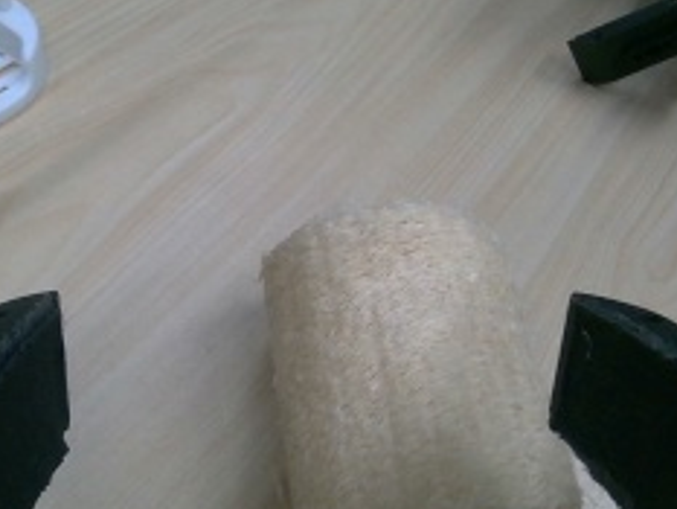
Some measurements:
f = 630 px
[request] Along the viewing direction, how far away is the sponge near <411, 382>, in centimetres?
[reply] 12.7 centimetres
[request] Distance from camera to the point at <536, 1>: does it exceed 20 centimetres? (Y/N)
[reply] Y
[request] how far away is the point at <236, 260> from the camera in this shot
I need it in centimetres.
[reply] 20.4 centimetres
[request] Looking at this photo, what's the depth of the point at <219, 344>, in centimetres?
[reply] 18.5 centimetres
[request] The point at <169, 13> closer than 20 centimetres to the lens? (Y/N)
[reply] N
